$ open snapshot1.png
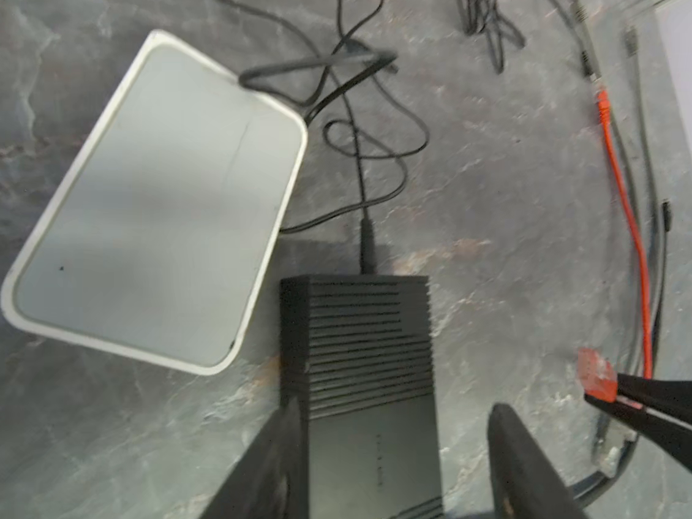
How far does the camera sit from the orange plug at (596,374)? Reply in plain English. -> Around 0.175 m.
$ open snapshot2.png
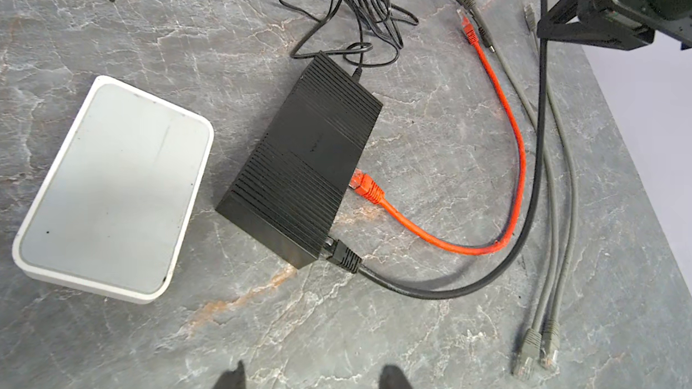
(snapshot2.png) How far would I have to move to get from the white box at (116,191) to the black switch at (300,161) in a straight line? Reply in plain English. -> Around 0.111 m, point to point.
